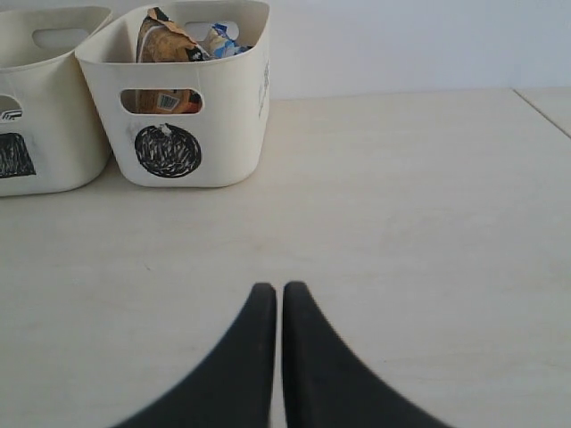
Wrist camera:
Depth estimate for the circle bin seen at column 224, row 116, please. I'd say 425 millimeters.
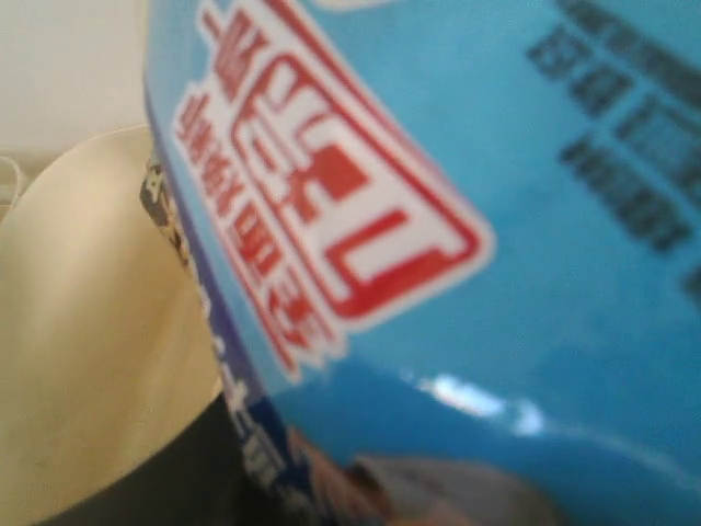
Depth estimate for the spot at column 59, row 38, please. I'd say 271 millimeters.
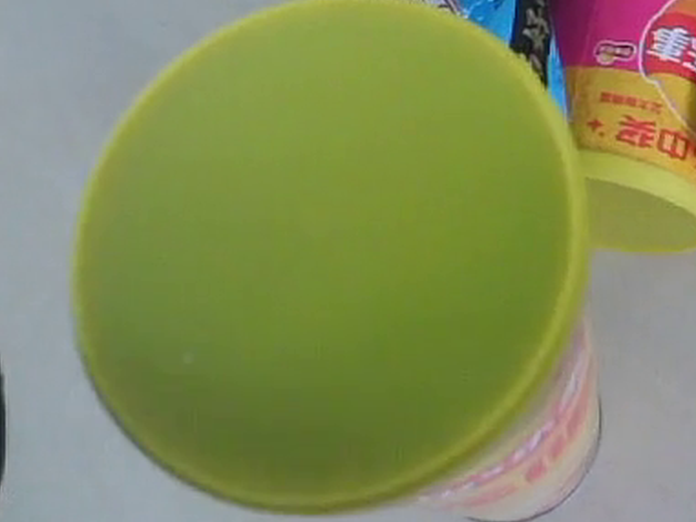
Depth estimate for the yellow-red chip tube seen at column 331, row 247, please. I'd say 115 millimeters.
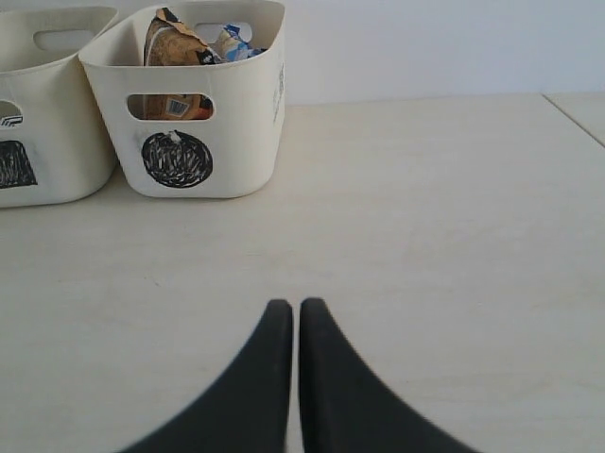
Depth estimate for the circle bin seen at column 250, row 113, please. I'd say 429 millimeters.
